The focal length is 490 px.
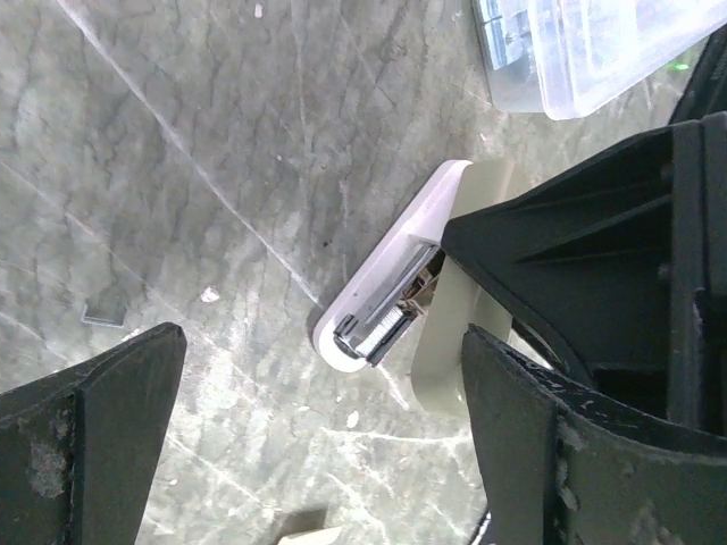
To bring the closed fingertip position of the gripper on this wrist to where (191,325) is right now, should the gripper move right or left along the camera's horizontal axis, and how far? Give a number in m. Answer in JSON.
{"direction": "left", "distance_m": 0.048}

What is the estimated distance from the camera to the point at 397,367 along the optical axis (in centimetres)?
23.5

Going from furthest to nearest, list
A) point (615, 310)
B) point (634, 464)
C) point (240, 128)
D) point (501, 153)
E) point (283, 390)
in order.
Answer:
point (501, 153) → point (283, 390) → point (240, 128) → point (615, 310) → point (634, 464)

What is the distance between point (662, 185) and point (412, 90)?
10.4cm

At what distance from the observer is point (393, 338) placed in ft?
0.679

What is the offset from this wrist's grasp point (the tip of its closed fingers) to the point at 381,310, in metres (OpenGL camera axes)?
(0.022, 0.003, -0.056)

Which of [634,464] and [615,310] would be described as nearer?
[634,464]

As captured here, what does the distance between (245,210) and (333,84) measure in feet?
0.188

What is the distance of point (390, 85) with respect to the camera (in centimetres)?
19.6

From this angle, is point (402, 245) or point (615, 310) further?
point (402, 245)

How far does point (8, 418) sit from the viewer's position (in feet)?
0.241

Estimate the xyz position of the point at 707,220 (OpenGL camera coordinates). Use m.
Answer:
(0.070, 0.011, -0.104)

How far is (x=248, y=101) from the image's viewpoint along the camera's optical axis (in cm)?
16.6

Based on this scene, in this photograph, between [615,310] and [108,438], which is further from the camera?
[615,310]

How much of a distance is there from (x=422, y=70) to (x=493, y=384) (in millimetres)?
141

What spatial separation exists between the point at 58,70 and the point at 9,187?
0.036 metres

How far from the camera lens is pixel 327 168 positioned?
18.9cm

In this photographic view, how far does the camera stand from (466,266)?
0.550 ft

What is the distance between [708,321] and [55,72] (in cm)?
17.1

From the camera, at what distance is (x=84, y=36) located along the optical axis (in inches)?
5.33

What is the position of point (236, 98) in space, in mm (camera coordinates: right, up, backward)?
(-43, 59, -163)

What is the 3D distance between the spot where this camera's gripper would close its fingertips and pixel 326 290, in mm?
55

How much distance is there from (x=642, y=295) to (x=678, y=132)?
3.9 cm

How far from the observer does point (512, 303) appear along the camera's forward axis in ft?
0.477

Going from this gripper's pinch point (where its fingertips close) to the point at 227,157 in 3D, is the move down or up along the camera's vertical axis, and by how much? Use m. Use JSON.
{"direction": "up", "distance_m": 0.058}

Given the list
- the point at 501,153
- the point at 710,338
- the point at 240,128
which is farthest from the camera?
the point at 501,153

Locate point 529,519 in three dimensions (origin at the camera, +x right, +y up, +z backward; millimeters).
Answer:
(31, -46, -92)
